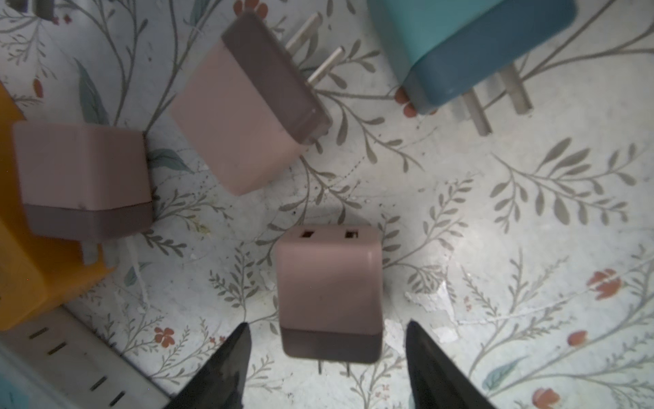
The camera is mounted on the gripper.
Prompt: How far away from the viewer does the mat seen at (495,247) sit in centimeters? A rough figure will do. Tell me briefly.
Response: Looks like 10 cm.

Prompt: What distance is the spot at (400,123) from the camera at in centimeters? A rough figure will do. Tell me briefly.
Response: About 9 cm.

Prompt: Report the point-to-point distance between the spot at (323,30) and the mat seen at (495,247). In centimeters, please. A rough figure will do. Tell me briefly.
Response: About 11 cm.

Prompt: Say the depth of the spot at (129,393). In centimeters, please. A rough figure will do. Tell me briefly.
Response: Looks like 13 cm.

Prompt: What is the range offset of the spot at (323,30) behind the spot at (445,68) in centimeters? A rough figure will do. Answer in a sentence.
Response: That's about 3 cm.

Prompt: Distance, the spot at (400,123) to the spot at (500,158) in centimeters? A rough figure will do. Answer in a sentence.
Response: It comes to 4 cm.

Prompt: What is the depth value of the spot at (61,210) in centimeters? A rough figure will do. Answer in a sentence.
Response: The spot at (61,210) sits about 10 cm away.

